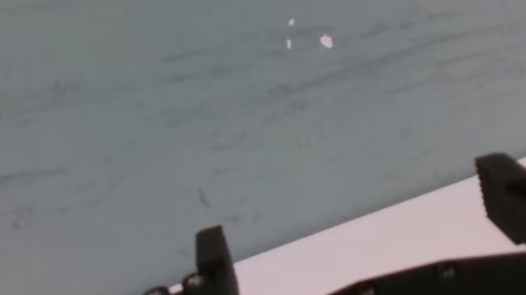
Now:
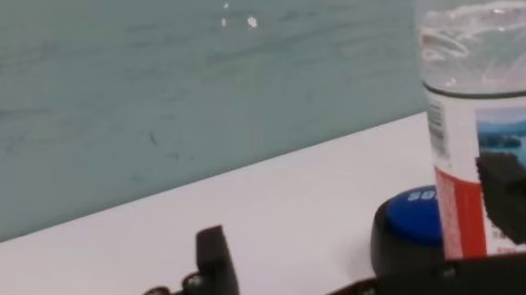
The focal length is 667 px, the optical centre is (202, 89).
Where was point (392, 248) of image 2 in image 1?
out of view
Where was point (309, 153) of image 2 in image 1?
[409, 209]
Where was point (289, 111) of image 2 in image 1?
[379, 155]
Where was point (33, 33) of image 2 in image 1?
[40, 73]
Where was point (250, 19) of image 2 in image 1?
[323, 38]
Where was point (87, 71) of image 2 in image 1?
[113, 118]
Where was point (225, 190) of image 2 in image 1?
[302, 269]
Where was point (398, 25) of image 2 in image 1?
[519, 34]
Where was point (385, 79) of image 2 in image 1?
[504, 106]
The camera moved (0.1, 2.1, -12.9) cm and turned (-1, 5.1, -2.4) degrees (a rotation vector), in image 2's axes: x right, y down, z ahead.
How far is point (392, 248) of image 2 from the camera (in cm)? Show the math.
Same point in image 1: out of view, so can't triangulate
Estimated depth ≈ 35.5 cm
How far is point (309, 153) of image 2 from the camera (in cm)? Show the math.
Same point in image 1: (409, 209)
Lens distortion: small
Without the rotation = (409, 209) rotated by (1, -5.1, 2.4) degrees = (340, 202)
Disparity in y = 202 − 153 = 49 px
Pixels from centre = 202 − 89 = 113 px
Depth = (focal length × move down − pixels from centre × move ahead) ÷ disparity = (667 × 2.1 − 113 × (-12.9)) ÷ 49 = (1400.7 − (-1457.7)) ÷ 49 = 2858.4 ÷ 49 = 58.3 cm
